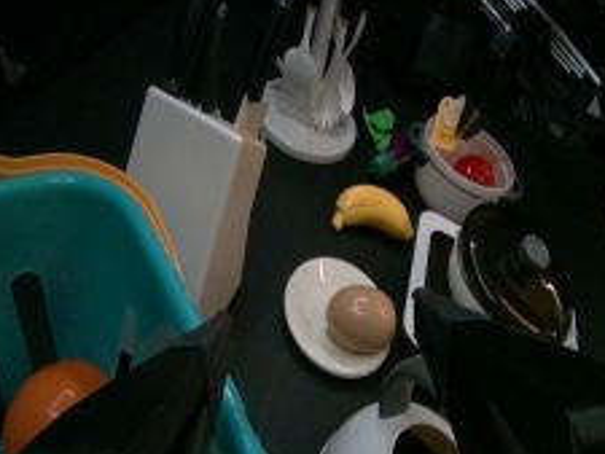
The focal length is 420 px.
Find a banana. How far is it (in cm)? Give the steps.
Location: (377, 208)
Edges: (337, 204), (406, 215)
Apparent size = √((406 − 337)² + (215 − 204)²) = 70 px
True size ≈ 6.7 cm
Distance = focal length × true size ÷ apparent size = 420 × 6.7 ÷ 70 = 40.2 cm
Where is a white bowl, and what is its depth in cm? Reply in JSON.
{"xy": [442, 189], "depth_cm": 44.1}
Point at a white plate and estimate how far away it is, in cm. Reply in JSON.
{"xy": [307, 294], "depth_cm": 34.6}
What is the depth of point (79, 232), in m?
0.209
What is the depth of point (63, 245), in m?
0.210
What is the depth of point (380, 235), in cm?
41.5
